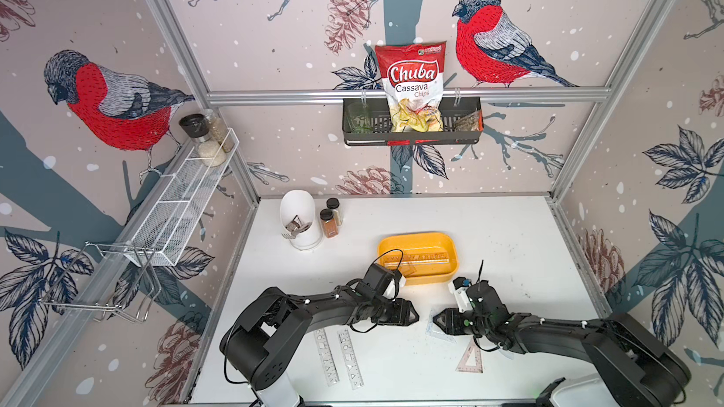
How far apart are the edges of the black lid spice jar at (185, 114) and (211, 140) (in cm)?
8.8
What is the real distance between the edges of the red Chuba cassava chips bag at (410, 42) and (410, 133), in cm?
22.4
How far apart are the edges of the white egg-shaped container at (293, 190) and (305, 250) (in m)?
0.204
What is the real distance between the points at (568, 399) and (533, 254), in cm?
52.7
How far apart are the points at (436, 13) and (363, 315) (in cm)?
77.6
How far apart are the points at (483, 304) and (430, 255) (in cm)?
34.9
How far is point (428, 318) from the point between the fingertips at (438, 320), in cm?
3.2
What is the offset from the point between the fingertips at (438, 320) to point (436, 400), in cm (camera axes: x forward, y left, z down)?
-11.4, 2.2, 16.3
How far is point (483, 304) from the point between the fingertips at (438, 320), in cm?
21.4
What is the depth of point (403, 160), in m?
1.182
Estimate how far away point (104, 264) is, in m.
0.613
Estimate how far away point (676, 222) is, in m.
0.755
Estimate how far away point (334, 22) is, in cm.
83.0
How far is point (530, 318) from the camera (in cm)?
66.1
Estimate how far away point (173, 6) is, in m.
0.782
